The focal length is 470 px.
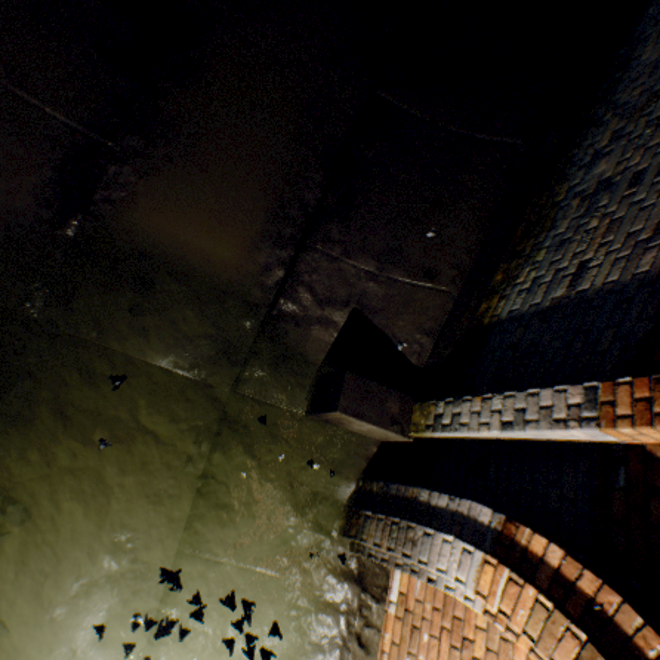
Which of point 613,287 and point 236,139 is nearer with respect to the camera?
point 613,287

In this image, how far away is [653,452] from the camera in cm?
254

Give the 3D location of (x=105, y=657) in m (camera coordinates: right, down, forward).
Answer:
(-1.57, 2.25, 3.38)

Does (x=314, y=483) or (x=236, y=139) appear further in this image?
(x=314, y=483)

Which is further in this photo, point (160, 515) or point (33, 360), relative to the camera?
point (160, 515)

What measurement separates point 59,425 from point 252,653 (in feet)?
9.15

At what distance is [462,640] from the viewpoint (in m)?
3.31

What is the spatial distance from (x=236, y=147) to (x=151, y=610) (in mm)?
3583

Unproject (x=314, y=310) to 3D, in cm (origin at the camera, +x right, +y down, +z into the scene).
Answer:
(-16, -20, 412)

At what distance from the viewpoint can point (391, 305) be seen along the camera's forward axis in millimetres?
4226

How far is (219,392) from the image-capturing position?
13.5ft

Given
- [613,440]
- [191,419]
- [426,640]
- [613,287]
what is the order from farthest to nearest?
[191,419], [426,640], [613,287], [613,440]

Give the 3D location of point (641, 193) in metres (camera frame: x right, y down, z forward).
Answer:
(1.98, -0.90, 3.14)

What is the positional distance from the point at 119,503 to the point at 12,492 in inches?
28.6

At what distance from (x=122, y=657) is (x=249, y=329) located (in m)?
2.51

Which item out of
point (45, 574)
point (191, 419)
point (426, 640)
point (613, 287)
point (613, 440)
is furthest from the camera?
point (191, 419)

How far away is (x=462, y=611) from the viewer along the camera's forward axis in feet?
11.1

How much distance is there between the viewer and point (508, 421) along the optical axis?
3130mm

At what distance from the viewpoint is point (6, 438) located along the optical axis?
3284 millimetres

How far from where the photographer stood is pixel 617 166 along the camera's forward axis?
11.1ft

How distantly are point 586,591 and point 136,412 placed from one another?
3.09 metres

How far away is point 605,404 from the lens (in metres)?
2.61

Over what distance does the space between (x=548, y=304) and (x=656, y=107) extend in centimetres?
150
